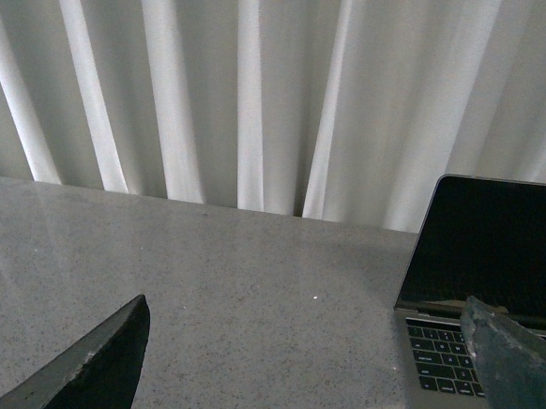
Q1. The laptop — how far ahead of the fingertips along the approach axis in inches? Leave out the unit. Write "can't see it" for anything that's not in the picture.
A1. 11.1

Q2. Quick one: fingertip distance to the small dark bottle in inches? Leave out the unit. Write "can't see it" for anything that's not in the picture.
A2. can't see it

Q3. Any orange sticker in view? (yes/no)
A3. No

